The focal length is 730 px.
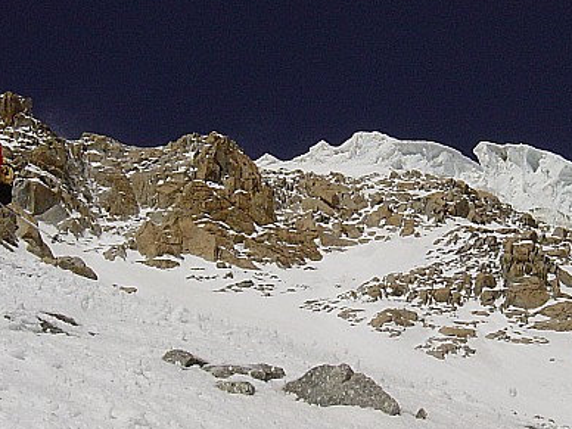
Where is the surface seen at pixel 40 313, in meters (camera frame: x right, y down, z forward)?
(-3.98, 1.62, 12.33)

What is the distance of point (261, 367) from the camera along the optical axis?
11.4 m

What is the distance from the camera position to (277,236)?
75.6 meters

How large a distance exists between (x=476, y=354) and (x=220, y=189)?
148 ft

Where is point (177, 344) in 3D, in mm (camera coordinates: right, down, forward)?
(-1865, 2269, 12930)

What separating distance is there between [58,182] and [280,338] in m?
54.3

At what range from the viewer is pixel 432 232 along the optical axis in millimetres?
74421

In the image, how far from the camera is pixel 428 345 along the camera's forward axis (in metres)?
40.8

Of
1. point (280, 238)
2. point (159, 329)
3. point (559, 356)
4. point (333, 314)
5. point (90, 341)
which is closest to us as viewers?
point (90, 341)

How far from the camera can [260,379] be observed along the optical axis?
431 inches

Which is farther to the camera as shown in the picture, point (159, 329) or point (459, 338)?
point (459, 338)

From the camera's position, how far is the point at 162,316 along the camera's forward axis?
1658cm

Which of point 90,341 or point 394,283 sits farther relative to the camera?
point 394,283

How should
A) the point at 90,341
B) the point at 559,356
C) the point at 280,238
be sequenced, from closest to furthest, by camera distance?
1. the point at 90,341
2. the point at 559,356
3. the point at 280,238

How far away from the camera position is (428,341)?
4171 cm

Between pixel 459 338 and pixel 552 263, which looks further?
pixel 552 263

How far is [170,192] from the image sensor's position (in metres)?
77.4

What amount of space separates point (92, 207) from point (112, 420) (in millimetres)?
67822

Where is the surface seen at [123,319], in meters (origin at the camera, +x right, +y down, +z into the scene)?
(-3.21, 2.09, 14.86)

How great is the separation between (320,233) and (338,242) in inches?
111

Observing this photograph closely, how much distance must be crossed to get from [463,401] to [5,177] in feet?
38.6

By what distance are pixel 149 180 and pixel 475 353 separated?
48.9 metres

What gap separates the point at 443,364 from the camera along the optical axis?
3690 cm
